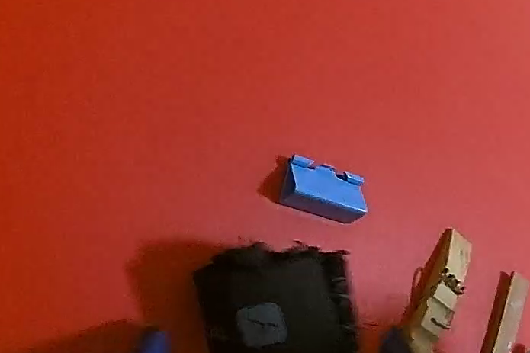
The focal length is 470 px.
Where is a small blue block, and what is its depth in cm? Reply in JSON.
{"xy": [313, 188], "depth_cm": 13.7}
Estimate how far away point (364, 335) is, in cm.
14.9
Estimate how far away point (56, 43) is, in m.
0.12
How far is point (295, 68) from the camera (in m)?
0.15
